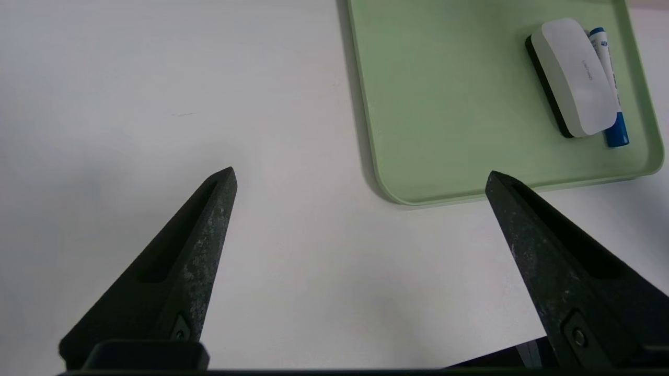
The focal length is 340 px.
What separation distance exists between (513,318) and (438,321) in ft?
0.268

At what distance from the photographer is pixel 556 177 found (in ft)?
1.175

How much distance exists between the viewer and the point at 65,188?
23.0cm

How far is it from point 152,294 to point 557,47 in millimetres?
425

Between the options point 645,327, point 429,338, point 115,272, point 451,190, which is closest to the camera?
point 645,327

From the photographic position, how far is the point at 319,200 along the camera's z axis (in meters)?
0.281

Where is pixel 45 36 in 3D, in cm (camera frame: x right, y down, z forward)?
(-20.9, -11.1, 24.2)

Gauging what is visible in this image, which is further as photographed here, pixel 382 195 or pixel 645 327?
pixel 382 195

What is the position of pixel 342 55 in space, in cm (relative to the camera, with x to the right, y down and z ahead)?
(0.7, -12.4, 30.9)

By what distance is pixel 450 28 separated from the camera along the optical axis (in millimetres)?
349

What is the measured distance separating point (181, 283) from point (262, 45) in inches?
10.19

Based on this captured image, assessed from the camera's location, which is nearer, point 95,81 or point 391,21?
point 95,81

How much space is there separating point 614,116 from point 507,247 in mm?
197

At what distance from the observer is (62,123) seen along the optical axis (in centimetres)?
23.6

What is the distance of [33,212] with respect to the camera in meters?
0.223

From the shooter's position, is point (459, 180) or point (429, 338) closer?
point (429, 338)

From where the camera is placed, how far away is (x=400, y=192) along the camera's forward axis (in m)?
0.301

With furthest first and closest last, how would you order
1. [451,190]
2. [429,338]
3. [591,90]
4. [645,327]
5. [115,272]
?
[591,90] > [451,190] > [429,338] > [115,272] > [645,327]

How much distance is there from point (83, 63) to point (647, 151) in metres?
0.591

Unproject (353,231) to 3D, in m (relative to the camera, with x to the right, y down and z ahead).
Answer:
(0.016, 0.035, 0.285)

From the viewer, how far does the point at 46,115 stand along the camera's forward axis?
0.768 feet

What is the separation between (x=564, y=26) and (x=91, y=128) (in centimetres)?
46.0

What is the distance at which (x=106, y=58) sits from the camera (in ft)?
0.824
